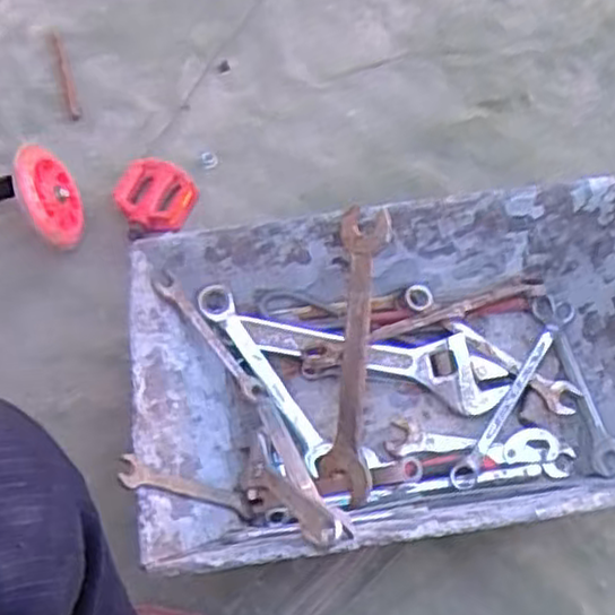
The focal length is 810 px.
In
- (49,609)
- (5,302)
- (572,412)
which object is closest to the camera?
(49,609)

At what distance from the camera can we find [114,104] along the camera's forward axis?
1.026 meters

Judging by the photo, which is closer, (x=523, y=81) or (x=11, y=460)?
(x=11, y=460)

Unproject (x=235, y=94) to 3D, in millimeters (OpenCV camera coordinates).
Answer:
(-86, -258, 1007)

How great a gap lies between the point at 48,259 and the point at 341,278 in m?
0.343

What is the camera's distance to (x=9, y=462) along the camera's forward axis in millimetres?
334

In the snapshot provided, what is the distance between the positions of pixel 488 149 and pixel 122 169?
424mm

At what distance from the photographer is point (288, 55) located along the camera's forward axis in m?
1.001

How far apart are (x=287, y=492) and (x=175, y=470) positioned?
10.1 centimetres

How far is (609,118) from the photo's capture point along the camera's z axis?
2.984 ft

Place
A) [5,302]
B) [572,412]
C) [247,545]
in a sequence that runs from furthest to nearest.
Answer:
1. [5,302]
2. [572,412]
3. [247,545]

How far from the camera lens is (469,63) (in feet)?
3.146

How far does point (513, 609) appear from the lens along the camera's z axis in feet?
2.288

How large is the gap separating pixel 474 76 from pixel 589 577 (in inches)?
22.53

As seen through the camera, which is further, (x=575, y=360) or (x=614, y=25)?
(x=614, y=25)

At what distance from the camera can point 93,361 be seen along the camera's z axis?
0.849m

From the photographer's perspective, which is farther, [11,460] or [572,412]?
[572,412]

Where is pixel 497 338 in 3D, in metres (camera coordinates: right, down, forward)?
(0.194, 0.032, 0.812)

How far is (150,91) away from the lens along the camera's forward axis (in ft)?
3.371

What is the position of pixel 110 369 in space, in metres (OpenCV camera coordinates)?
(-0.202, 0.064, 0.842)

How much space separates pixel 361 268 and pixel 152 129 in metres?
0.398

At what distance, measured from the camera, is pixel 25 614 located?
0.327m

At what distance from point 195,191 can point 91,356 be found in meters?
0.219
